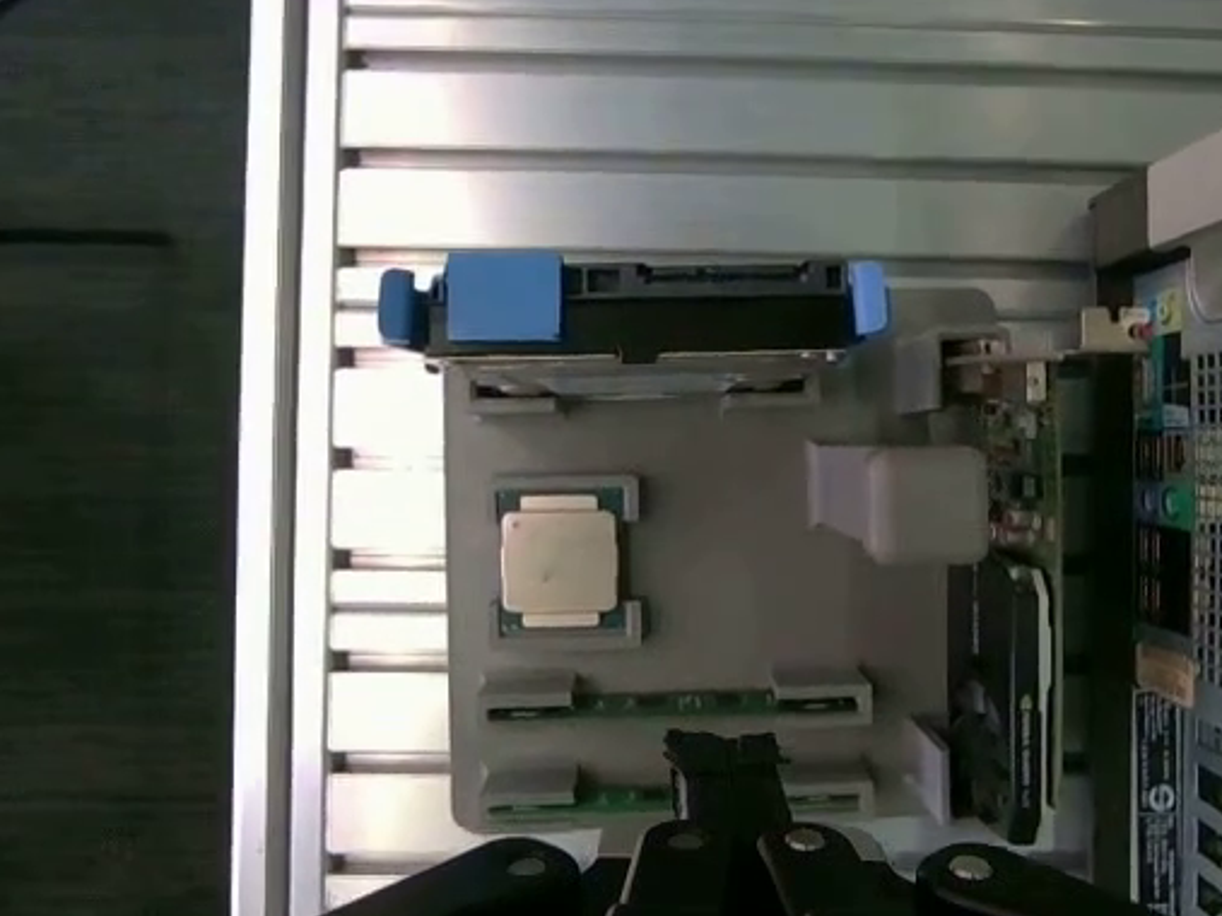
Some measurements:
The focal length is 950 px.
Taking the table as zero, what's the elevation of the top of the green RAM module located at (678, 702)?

21 mm

